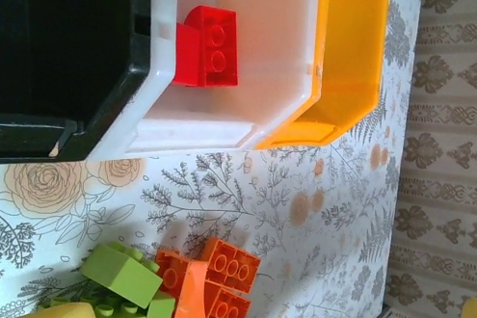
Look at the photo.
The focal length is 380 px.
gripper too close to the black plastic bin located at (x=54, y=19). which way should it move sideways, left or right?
Right
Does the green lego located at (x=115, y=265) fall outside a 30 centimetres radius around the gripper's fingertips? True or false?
False
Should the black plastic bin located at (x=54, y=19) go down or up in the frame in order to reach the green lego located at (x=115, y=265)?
Down
